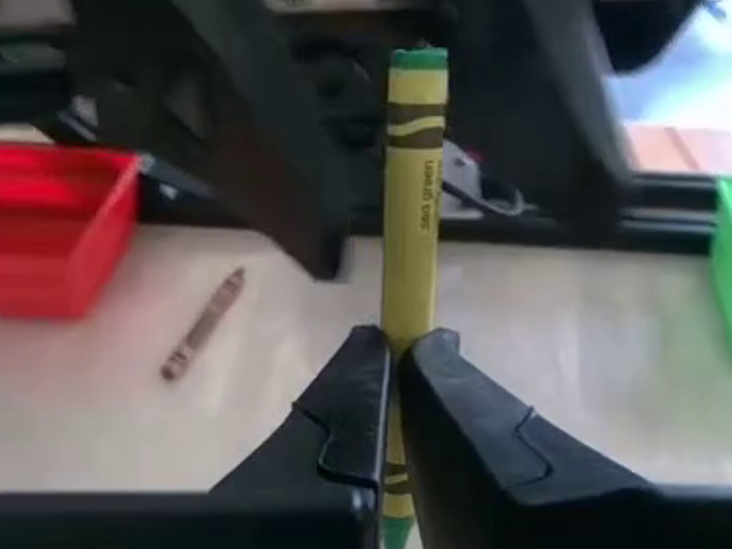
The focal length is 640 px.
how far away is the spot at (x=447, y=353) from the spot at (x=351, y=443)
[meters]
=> 0.032 m
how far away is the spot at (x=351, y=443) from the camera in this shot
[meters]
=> 0.067 m
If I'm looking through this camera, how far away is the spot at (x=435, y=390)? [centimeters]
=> 8.2 cm
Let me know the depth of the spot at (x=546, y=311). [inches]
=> 15.2 in
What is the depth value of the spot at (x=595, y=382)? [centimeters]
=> 34.2 cm
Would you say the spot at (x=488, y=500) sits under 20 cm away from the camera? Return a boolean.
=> True
